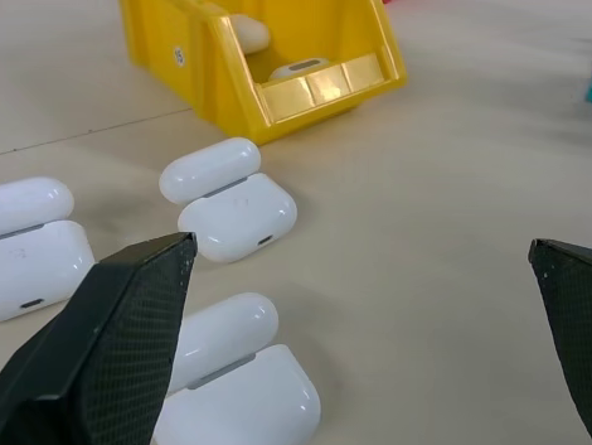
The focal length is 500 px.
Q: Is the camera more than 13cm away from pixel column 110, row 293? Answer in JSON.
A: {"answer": false}
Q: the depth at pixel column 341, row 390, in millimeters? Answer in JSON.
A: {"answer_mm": 173}
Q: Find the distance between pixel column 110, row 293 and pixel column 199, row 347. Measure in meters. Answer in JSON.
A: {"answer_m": 0.112}
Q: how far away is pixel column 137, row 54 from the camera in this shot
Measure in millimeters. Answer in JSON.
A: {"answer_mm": 341}
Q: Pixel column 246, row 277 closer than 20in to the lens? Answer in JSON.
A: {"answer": true}
